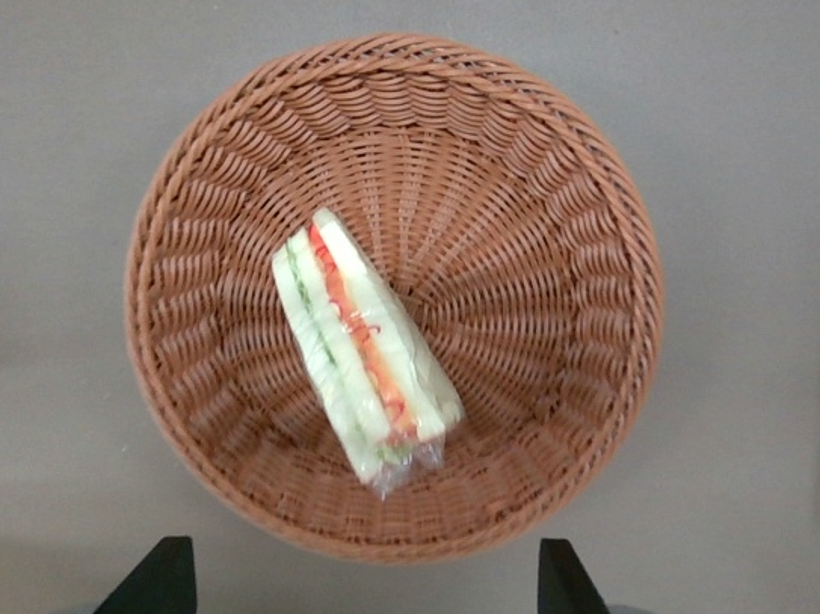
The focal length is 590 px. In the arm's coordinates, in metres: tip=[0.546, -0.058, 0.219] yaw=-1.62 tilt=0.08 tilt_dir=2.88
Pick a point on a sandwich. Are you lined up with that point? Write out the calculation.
Sandwich: pixel (366, 352)
Spot straight below the gripper: (389, 423)
Gap right in the image ≈ -0.012 m
Gap up in the image ≈ 0.026 m
Image right, in the arm's axes = (cos(yaw), sin(yaw)) = (cos(-1.62), sin(-1.62)) = (-0.049, -0.999)
Image up, in the arm's axes = (-sin(yaw), cos(yaw)) = (0.999, -0.049)
Move = gap right × image right + gap up × image up = -0.012 × (-0.049, -0.999) + 0.026 × (0.999, -0.049) = (0.027, 0.011) m
Goal = tip + move = (0.546, -0.058) + (0.027, 0.011) = (0.573, -0.047) m
Distance to move = √(0.027² + 0.011²) = 0.029 m
Lined up (within 0.02 m)? 0.029 ≥ 0.02, so no
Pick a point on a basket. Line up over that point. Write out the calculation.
Basket: pixel (562, 291)
Spot straight below the gripper: (389, 423)
Gap right in the image ≈ 0.099 m
Gap up in the image ≈ 0.043 m
Image right, in the arm's axes = (cos(yaw), sin(yaw)) = (cos(-1.62), sin(-1.62)) = (-0.049, -0.999)
Image up, in the arm's axes = (-sin(yaw), cos(yaw)) = (0.999, -0.049)
Move = gap right × image right + gap up × image up = 0.099 × (-0.049, -0.999) + 0.043 × (0.999, -0.049) = (0.038, -0.101) m
Goal = tip + move = (0.546, -0.058) + (0.038, -0.101) = (0.584, -0.159) m
Distance to move = √(0.038² + (-0.101)²) = 0.108 m
Lined up before moving (within 0.02 m)? 0.108 ≥ 0.02, so no
